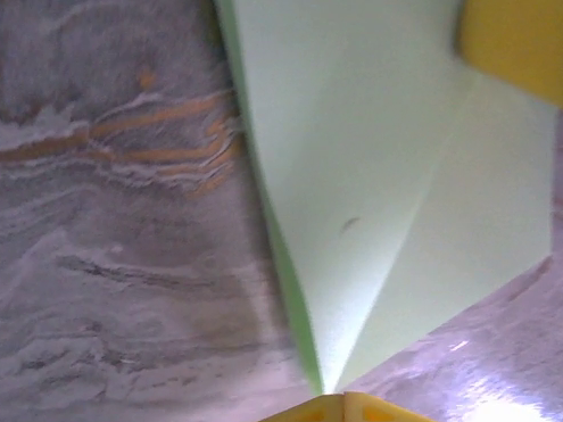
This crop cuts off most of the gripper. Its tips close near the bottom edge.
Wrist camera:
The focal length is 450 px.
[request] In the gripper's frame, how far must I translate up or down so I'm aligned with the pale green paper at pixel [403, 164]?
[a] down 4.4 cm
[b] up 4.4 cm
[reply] b
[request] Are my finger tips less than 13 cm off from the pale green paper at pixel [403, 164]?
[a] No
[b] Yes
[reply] b
